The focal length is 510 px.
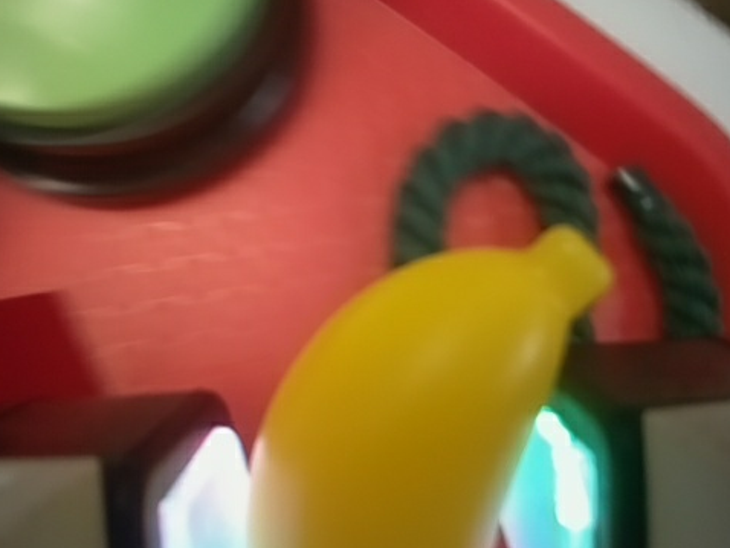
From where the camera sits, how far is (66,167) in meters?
0.091

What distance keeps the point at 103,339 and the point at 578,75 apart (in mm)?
116

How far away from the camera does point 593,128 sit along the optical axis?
113mm

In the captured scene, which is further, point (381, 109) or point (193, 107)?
point (381, 109)

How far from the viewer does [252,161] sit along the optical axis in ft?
0.360

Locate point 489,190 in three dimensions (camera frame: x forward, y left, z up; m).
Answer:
(0.116, -0.029, 0.019)

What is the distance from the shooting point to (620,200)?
0.118 meters

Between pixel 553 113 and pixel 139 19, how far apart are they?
0.089 m

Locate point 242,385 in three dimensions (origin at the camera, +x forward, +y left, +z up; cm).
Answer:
(10.7, 2.6, -2.4)

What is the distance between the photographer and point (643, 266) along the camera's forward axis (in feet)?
0.391

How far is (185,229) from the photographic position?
0.108 m

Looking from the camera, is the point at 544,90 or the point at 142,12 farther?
the point at 544,90

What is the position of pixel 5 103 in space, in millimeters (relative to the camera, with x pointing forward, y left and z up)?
(75, 57, 27)

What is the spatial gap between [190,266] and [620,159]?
10.1cm

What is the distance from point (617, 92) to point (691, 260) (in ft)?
0.136

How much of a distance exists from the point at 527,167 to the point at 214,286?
0.073 m

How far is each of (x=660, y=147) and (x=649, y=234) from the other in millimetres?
20

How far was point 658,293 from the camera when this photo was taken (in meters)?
0.119

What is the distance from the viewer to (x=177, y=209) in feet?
0.353

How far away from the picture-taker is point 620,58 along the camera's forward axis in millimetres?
104
